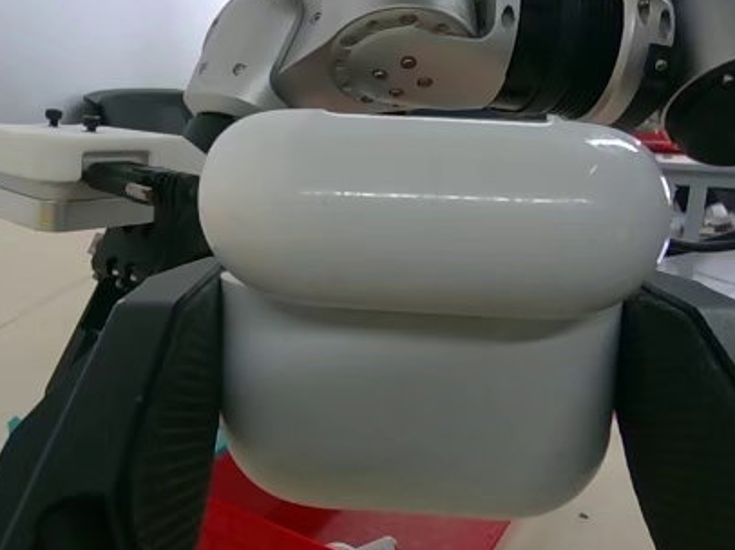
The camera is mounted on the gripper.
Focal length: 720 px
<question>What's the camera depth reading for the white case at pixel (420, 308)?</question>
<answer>Close to 8.1 cm.</answer>
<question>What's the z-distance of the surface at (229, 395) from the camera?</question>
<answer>Roughly 9.0 cm.</answer>
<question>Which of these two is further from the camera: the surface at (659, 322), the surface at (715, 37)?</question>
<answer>That would be the surface at (715, 37).</answer>
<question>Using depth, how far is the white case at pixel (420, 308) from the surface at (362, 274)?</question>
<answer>roughly 0.8 cm</answer>
